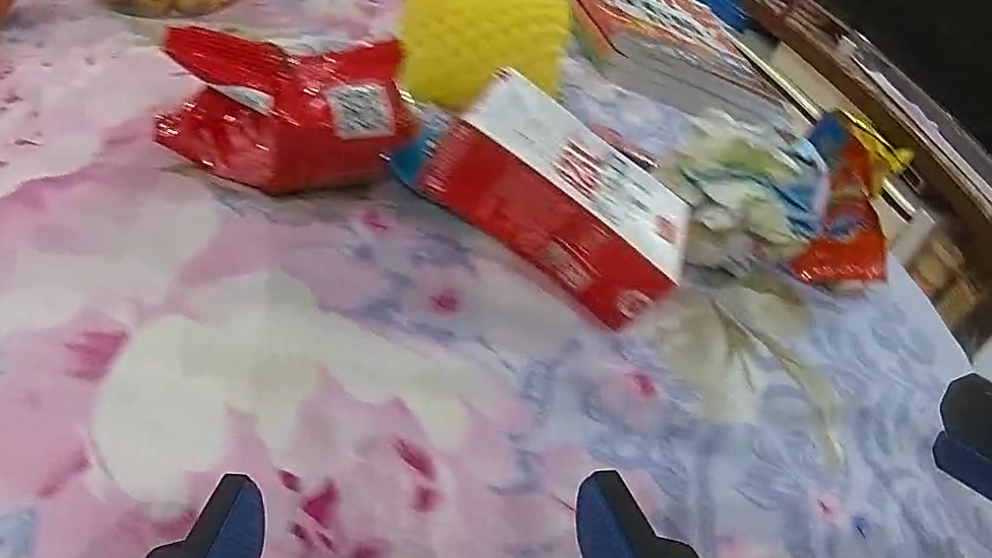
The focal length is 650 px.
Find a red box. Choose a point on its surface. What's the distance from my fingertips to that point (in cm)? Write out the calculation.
Where the fingertips would meet: at (416, 497), depth ≈ 13.1 cm
Red box: at (544, 198), depth ≈ 21.4 cm
Ahead = object depth - fingertip depth = 21.4 - 13.1 = 8.3 cm
Right of the fingertips ≈ 4.3 cm
Down from the fingertips ≈ -7.9 cm
Total distance = √(ahead² + right² + down²) = √(8.3² + 4.3² + (-7.9)²) = 12.2 cm
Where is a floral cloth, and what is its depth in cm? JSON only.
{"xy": [25, 341], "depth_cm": 16.1}
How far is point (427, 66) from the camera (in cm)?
28.6
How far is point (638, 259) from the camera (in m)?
0.21
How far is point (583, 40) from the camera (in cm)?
39.7
